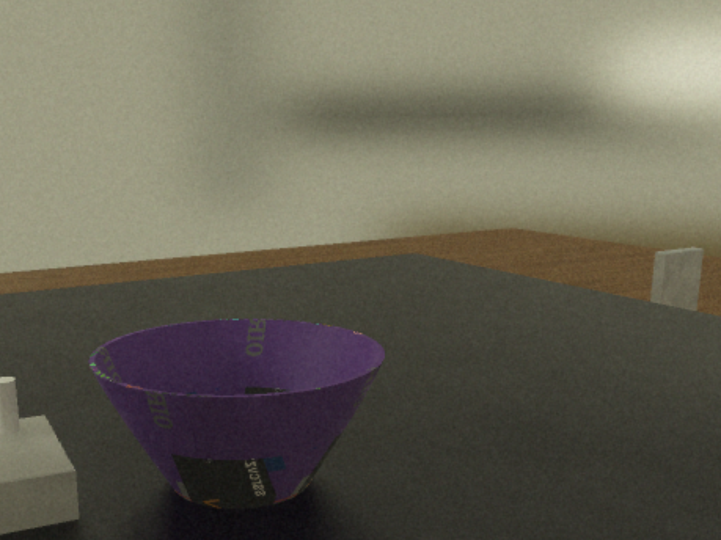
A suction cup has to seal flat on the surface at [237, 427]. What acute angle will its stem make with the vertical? 63 degrees
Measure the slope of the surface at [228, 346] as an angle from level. 63 degrees
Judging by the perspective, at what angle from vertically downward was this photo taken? 80 degrees
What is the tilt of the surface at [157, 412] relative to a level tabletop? 64 degrees
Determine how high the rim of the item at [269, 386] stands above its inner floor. 4.0 centimeters
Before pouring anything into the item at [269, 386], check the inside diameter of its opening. 9.6 centimeters
